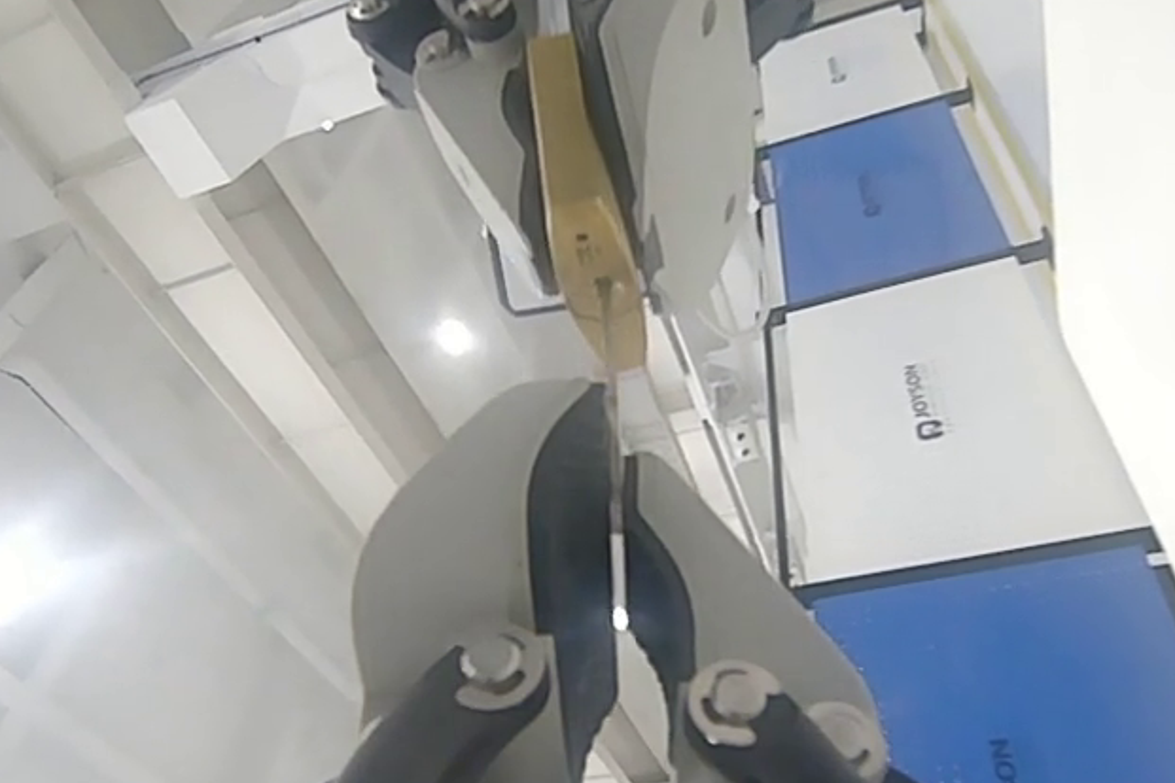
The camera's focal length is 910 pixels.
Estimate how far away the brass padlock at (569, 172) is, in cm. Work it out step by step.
Actual size ≈ 5.1 cm
Opposite edges: (532, 37), (624, 373)
Apparent size = √((624 - 532)² + (373 - 37)²) = 348 px
Depth = focal length × actual size / apparent size = 910 × 5.1 / 348 = 13.3 cm
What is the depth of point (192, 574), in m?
3.641
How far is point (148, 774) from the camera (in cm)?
337.3
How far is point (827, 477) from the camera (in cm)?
305.3
